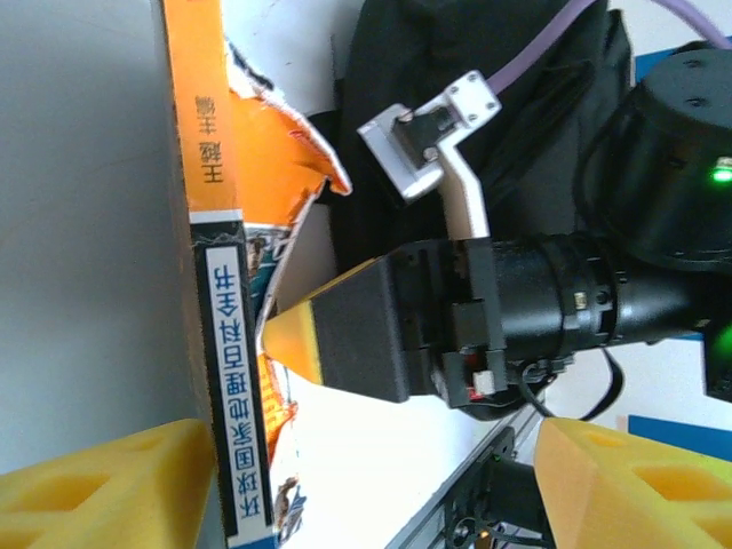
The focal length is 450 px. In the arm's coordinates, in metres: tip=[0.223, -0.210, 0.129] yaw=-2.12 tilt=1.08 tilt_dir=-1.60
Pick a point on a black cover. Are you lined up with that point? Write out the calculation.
Black cover: pixel (413, 46)
Where the gripper would land if lowered straight down: (96, 381)
Error right in the image ≈ 0.138 m
Error up in the image ≈ 0.160 m
Image right, in the arm's axes = (cos(yaw), sin(yaw)) = (cos(-2.12), sin(-2.12)) = (-0.522, -0.853)
Image up, in the arm's axes = (-sin(yaw), cos(yaw)) = (0.853, -0.522)
Move = error right × image right + error up × image up = 0.138 × (-0.522, -0.853) + 0.160 × (0.853, -0.522) = (0.064, -0.201) m
Goal = tip + move = (0.223, -0.210) + (0.064, -0.201) = (0.287, -0.411) m
Distance to move = √(0.064² + (-0.201)²) = 0.211 m
Lined up (within 0.02 m)? 0.211 ≥ 0.02, so no
